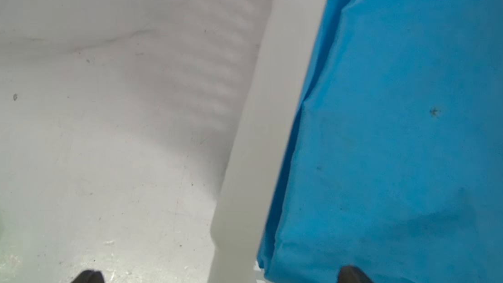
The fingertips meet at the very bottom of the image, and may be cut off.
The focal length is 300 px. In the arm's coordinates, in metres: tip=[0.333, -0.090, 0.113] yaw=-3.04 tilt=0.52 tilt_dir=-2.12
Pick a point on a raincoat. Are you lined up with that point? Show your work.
Raincoat: pixel (421, 117)
Where the gripper would land: (206, 278)
Offset right in the picture ≈ 0.169 m
Offset up in the picture ≈ 0.036 m
Picture right, in the arm's axes = (cos(yaw), sin(yaw)) = (cos(-3.04), sin(-3.04)) = (-0.995, -0.101)
Picture up, in the arm's axes = (-sin(yaw), cos(yaw)) = (0.101, -0.995)
Move = offset right × picture right + offset up × picture up = 0.169 × (-0.995, -0.101) + 0.036 × (0.101, -0.995) = (-0.165, -0.053) m
Target = tip + move = (0.333, -0.090) + (-0.165, -0.053) = (0.168, -0.143) m
Length of the move = √((-0.165)² + (-0.053)²) = 0.173 m
Lined up (within 0.02 m)? 0.173 ≥ 0.02, so no
